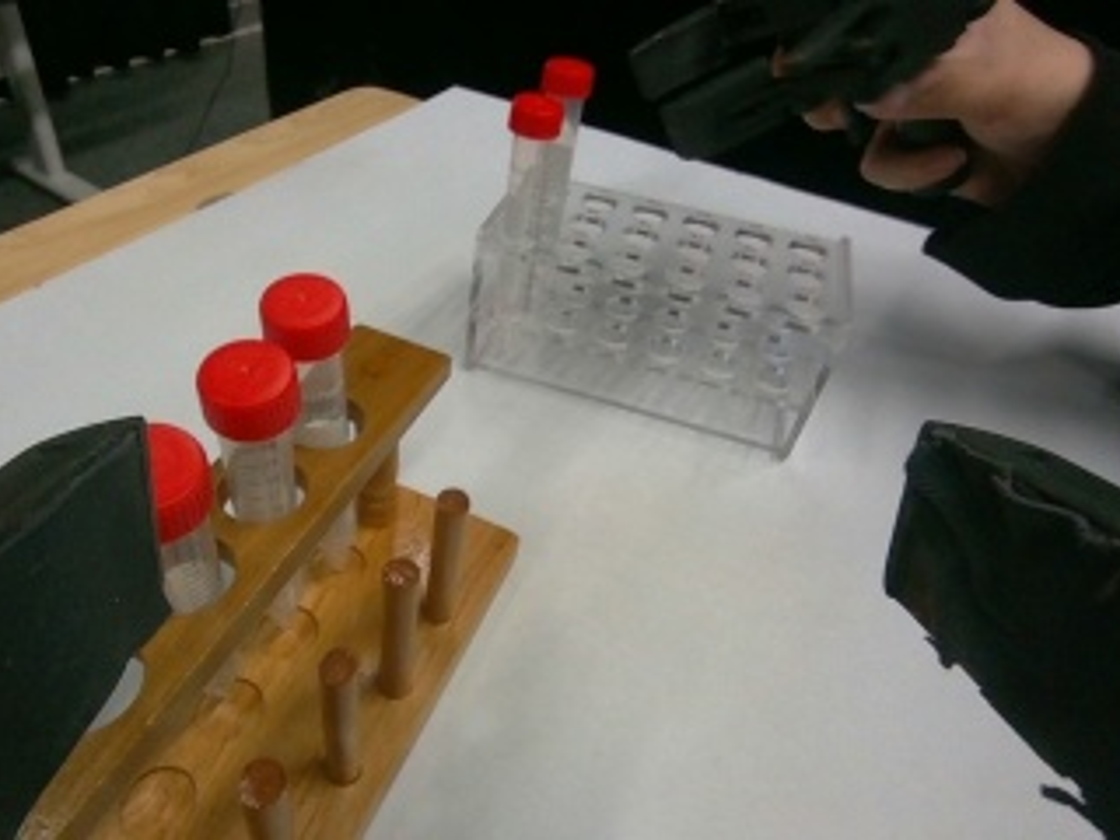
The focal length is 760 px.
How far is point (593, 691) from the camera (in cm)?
25.2
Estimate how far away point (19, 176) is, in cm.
173.2
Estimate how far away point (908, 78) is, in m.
0.273
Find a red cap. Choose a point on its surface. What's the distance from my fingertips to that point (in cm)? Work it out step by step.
Where the fingertips would meet: pixel (516, 471), depth ≈ 11.4 cm
Red cap: pixel (306, 306), depth ≈ 17.7 cm
Forward = object depth − fingertip depth = 17.7 − 11.4 = 6.3 cm
Right of the fingertips ≈ -4.3 cm
Down from the fingertips ≈ -3.4 cm
Straight-line distance = √(forward² + right² + down²) = √(6.3² + (-4.3)² + (-3.4)²) = 8.4 cm
